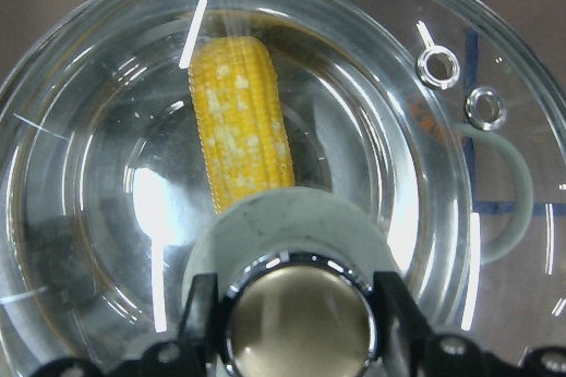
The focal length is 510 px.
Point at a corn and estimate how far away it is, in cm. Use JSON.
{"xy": [231, 71], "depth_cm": 27.3}
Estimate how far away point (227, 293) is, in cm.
13.9
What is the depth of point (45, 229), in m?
0.249
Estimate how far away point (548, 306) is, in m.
0.370
